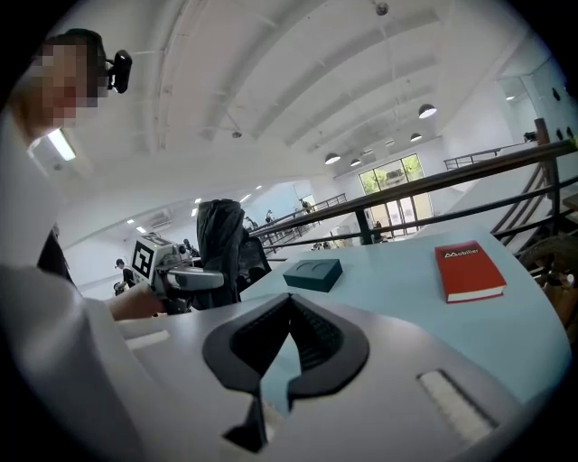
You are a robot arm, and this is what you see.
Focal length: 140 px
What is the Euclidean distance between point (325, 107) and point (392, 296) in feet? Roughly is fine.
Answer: 16 ft
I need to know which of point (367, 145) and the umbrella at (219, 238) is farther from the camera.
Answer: point (367, 145)
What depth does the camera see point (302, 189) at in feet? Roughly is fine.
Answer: 21 ft
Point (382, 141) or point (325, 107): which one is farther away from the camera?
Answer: point (382, 141)
